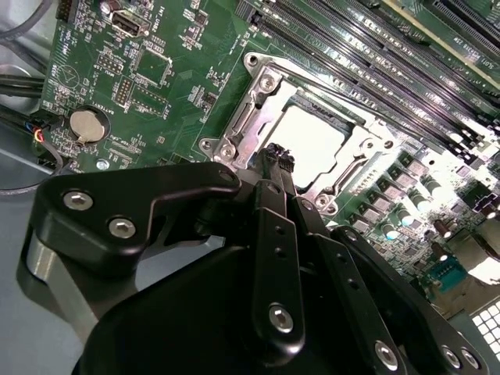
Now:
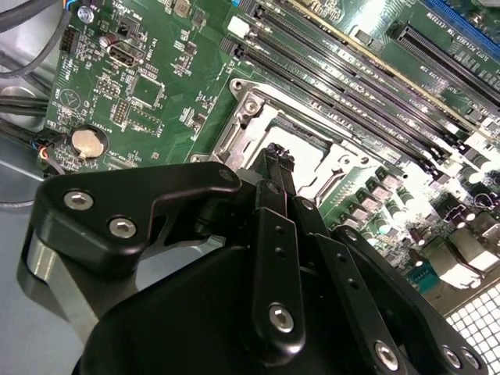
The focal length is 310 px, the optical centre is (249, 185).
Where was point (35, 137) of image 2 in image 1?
[29, 119]
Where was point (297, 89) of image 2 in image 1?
[318, 63]
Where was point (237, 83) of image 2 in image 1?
[252, 58]
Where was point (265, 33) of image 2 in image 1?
[284, 0]
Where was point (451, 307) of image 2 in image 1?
[479, 305]
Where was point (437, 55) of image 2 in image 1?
[476, 23]
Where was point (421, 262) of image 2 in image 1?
[446, 257]
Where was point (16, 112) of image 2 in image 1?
[9, 92]
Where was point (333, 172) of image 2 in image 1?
[355, 157]
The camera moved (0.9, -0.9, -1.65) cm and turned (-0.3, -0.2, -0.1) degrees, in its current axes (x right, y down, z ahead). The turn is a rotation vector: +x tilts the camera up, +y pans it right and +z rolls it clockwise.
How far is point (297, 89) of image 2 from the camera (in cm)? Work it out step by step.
Match in image 1: (318, 63)
Lens distortion: small
With the camera's turn undone = (318, 63) rotated by (0.3, 0.2, 0.1) degrees = (319, 61)
Disparity in y = 61 - 89 = -28 px
Pixels from centre = 61 - 185 = -124 px
Depth = (focal length × move down - pixels from centre × move ahead) / disparity = (310 × (-0.9) - (-124) × (-1.65)) / (-28) = (-279 - 204.6) / (-28) = -483.6 / (-28) = 17.3 cm
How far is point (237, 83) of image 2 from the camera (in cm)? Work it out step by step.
Match in image 1: (252, 58)
Lens distortion: small
With the camera's turn undone = (252, 58) rotated by (0.3, 0.2, 0.1) degrees = (253, 56)
Disparity in y = 56 - 83 = -27 px
Pixels from centre = 56 - 185 = -129 px
Depth = (focal length × move down - pixels from centre × move ahead) / disparity = (310 × (-0.9) - (-129) × (-1.65)) / (-27) = (-279 - 212.85) / (-27) = -491.85 / (-27) = 18.2 cm
